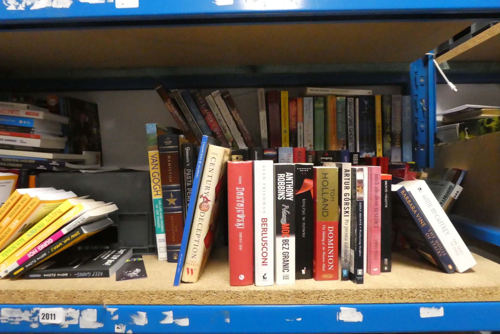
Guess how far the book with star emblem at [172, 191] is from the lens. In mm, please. I'd say 608 mm.
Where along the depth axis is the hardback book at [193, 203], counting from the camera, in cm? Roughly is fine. About 52 cm from the camera.
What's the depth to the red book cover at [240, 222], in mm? The depth is 513 mm.
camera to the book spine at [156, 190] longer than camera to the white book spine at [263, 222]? Yes
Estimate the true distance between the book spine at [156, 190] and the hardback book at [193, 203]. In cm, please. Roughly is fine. ~14 cm
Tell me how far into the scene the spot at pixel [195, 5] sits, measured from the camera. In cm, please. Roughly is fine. About 50 cm from the camera.
